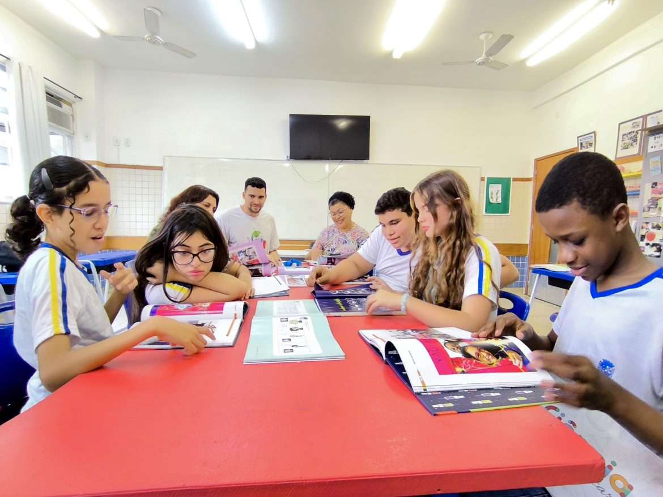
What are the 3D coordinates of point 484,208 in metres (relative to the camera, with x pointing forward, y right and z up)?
(4.98, 2.30, 0.60)

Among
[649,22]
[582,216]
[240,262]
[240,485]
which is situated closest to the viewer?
[240,485]

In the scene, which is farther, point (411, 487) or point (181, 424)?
point (181, 424)

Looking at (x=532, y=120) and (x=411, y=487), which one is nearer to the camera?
(x=411, y=487)

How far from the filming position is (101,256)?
3.38 m

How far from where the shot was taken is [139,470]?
0.42 m

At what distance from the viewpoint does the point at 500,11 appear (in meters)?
2.99

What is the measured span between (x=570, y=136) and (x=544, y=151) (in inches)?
18.6

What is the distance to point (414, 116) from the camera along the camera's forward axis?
15.6ft

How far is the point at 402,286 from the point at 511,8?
114 inches

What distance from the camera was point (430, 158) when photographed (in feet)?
15.9

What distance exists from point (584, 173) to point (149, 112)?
4.97 meters

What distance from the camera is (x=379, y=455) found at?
0.45 metres

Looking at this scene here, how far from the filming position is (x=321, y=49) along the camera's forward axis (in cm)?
375

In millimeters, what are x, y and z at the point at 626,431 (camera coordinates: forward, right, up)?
(603, 538, -335)

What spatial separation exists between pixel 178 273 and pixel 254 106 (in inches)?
152

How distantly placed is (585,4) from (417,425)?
401cm

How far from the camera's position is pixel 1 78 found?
3.10m

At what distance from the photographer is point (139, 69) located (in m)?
4.32

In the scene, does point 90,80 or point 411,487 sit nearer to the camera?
point 411,487

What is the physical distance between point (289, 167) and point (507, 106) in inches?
130

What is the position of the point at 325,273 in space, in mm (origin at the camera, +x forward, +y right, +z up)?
(1720, -31, -128)

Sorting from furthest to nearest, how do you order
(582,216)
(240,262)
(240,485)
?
(240,262)
(582,216)
(240,485)
